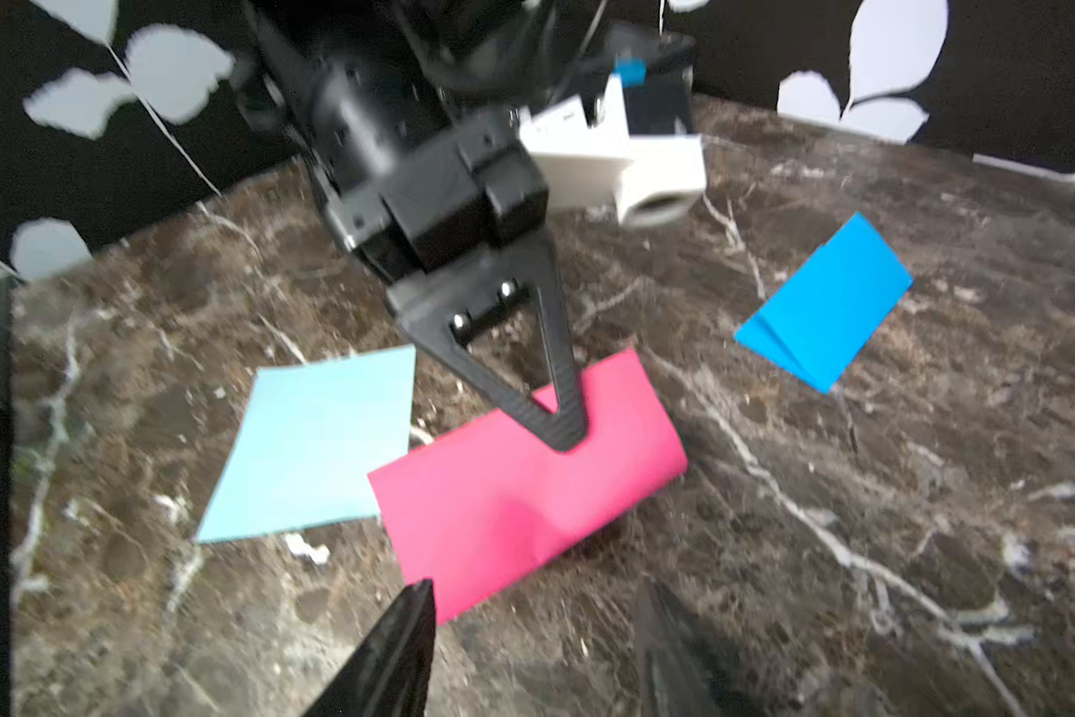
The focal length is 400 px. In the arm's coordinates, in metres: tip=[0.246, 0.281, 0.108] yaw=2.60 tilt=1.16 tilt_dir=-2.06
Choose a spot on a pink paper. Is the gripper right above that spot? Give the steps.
Pink paper: pixel (488, 501)
Spot straight below the gripper: (558, 657)
Gap right in the image ~ -0.020 m
Gap up in the image ~ 0.038 m
Image right, in the arm's axes = (cos(yaw), sin(yaw)) = (cos(2.60), sin(2.60)) = (-0.857, 0.516)
Image up, in the arm's axes = (-sin(yaw), cos(yaw)) = (-0.516, -0.857)
Move = gap right * image right + gap up * image up = -0.020 * (-0.857, 0.516) + 0.038 * (-0.516, -0.857) = (-0.002, -0.043) m
Target = tip + move = (0.246, 0.281) + (-0.002, -0.043) = (0.244, 0.238) m
Distance to move = sqrt((-0.002)**2 + (-0.043)**2) = 0.043 m
Lined up (within 0.02 m)? 0.043 >= 0.02, so no
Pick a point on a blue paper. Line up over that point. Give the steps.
Blue paper: pixel (819, 319)
Spot straight below the gripper: (558, 657)
Gap right in the image ~ 0.167 m
Gap up in the image ~ 0.157 m
Image right, in the arm's axes = (cos(yaw), sin(yaw)) = (cos(2.60), sin(2.60)) = (-0.857, 0.516)
Image up, in the arm's axes = (-sin(yaw), cos(yaw)) = (-0.516, -0.857)
Move = gap right * image right + gap up * image up = 0.167 * (-0.857, 0.516) + 0.157 * (-0.516, -0.857) = (-0.224, -0.048) m
Target = tip + move = (0.246, 0.281) + (-0.224, -0.048) = (0.022, 0.233) m
Distance to move = sqrt((-0.224)**2 + (-0.048)**2) = 0.229 m
Lined up before the move (within 0.02 m)? 0.229 >= 0.02, so no
